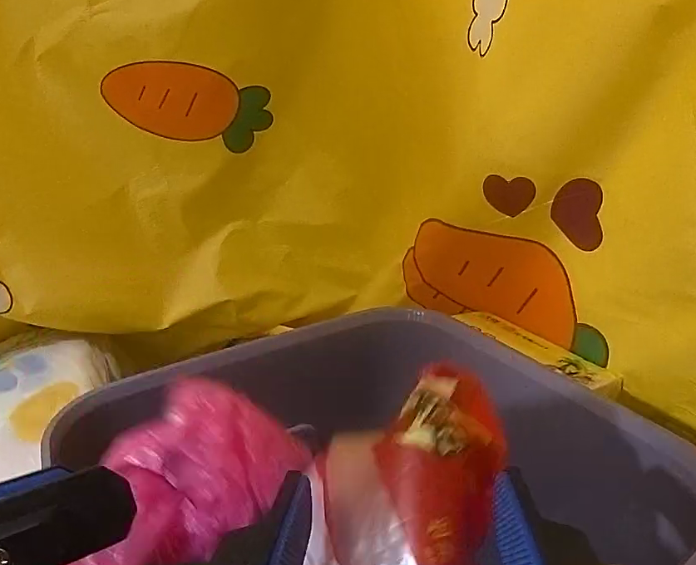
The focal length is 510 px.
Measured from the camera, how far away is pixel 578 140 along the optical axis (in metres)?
0.282

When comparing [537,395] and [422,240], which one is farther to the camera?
[422,240]

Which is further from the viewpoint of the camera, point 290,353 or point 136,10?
point 136,10

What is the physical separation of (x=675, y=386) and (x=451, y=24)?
29.7cm

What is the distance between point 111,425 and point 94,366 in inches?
7.98

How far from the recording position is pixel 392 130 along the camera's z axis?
1.435 feet

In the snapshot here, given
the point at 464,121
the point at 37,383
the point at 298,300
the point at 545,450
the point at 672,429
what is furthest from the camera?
the point at 298,300

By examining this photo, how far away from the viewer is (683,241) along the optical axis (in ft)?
0.816

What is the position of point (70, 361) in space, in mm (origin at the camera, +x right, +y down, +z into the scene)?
(-247, 60, 403)

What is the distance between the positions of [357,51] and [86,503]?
435mm

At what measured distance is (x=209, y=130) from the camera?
1.537 ft

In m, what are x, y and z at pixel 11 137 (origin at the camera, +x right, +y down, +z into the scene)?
(-0.312, -0.146, 0.390)

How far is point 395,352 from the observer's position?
12.29 inches

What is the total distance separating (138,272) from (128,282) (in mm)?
15

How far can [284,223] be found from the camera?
526 mm

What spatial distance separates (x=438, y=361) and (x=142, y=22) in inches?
15.59

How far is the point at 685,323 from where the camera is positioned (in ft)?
0.855

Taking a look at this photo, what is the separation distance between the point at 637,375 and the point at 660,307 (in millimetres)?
56

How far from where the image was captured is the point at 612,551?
195mm

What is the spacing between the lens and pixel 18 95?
390 millimetres

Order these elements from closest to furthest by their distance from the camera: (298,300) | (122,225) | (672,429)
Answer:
(672,429)
(122,225)
(298,300)

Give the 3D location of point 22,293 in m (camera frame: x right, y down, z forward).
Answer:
(-0.298, -0.002, 0.403)
